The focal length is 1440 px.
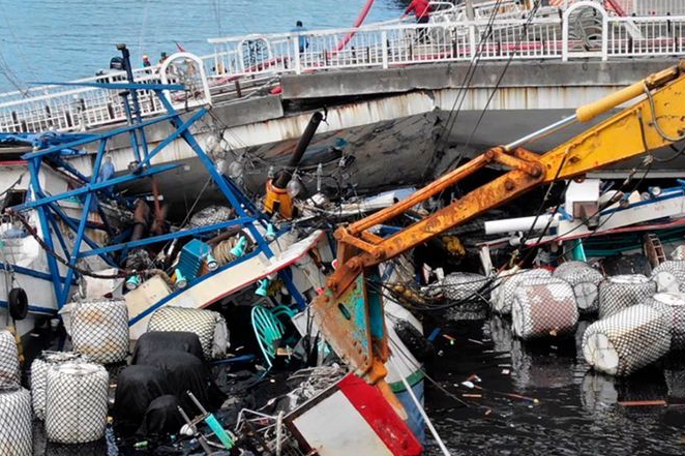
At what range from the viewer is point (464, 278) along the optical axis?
2822 cm

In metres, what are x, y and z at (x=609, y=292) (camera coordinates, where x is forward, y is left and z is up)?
(26.27, -4.88, -1.17)

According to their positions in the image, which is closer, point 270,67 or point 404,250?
point 404,250

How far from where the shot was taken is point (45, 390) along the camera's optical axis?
2246 centimetres

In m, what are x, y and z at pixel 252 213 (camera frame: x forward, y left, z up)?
(25.56, 1.59, 0.26)

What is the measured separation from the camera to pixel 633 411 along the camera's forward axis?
2306 cm

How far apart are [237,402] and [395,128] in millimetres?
9988

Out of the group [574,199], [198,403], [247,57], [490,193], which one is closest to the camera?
[490,193]

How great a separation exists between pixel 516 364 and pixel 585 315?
7.60ft

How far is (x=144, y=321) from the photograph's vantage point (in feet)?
84.9

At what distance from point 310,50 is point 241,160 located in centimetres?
445

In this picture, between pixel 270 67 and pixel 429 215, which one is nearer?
pixel 429 215

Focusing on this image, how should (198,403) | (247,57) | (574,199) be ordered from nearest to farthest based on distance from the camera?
(198,403), (574,199), (247,57)

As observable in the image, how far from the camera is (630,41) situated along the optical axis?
31318 mm

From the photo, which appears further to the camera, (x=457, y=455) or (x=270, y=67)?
(x=270, y=67)

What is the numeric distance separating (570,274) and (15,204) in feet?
36.1

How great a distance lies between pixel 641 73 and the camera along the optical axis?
3069 cm

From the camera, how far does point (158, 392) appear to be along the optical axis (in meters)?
22.7

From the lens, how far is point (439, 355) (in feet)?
85.5

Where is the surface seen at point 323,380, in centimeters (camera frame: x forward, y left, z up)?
(2151, 29, -227)

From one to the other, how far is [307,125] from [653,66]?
297 inches

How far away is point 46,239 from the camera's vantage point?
2736 cm

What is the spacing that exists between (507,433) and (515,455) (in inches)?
35.4
